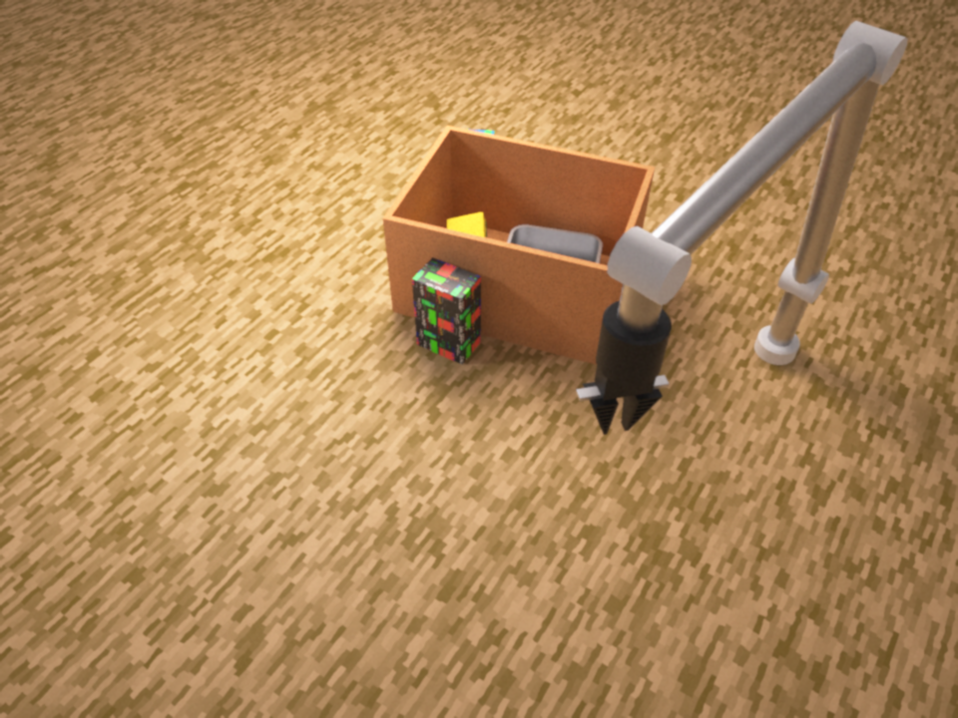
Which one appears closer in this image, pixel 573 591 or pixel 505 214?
pixel 573 591

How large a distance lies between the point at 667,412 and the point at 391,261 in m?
0.540

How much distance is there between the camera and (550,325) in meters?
1.389

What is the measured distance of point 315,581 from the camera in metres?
1.143

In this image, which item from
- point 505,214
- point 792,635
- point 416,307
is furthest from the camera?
point 505,214

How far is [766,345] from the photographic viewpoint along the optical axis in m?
1.405

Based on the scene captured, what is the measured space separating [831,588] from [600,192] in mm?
786

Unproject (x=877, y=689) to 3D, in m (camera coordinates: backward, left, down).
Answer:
(-1.046, -0.519, 0.431)

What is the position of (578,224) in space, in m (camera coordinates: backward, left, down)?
(-1.580, -0.195, -0.264)

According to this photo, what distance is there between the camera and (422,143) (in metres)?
1.880

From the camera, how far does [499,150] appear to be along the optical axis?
1.517 metres

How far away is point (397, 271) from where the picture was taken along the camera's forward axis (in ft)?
4.668

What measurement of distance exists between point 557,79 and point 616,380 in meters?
1.444

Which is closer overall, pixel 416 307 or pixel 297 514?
pixel 297 514

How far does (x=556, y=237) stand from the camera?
1.578 m

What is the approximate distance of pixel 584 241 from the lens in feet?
5.152

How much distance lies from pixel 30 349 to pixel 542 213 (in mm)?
979

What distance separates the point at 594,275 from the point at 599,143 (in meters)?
0.721

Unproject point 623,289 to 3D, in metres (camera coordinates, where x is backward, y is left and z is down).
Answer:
(-0.792, -0.142, -0.068)

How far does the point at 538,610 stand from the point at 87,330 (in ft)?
3.159

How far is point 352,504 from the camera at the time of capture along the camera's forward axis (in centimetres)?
122.8

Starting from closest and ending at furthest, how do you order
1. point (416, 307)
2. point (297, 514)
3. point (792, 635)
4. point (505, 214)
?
point (792, 635) < point (297, 514) < point (416, 307) < point (505, 214)
